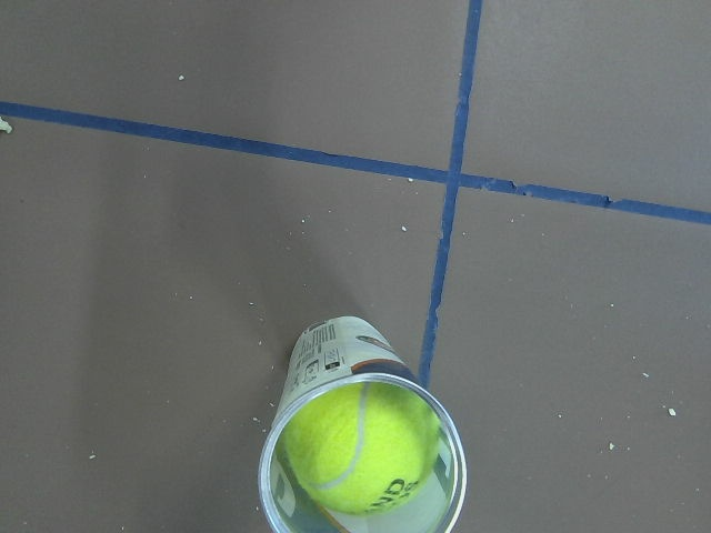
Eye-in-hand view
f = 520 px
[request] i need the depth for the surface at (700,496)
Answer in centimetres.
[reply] 42.6 centimetres, roughly.
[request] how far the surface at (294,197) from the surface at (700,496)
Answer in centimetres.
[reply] I'd say 41.5 centimetres.
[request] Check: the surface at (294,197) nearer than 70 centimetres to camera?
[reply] yes
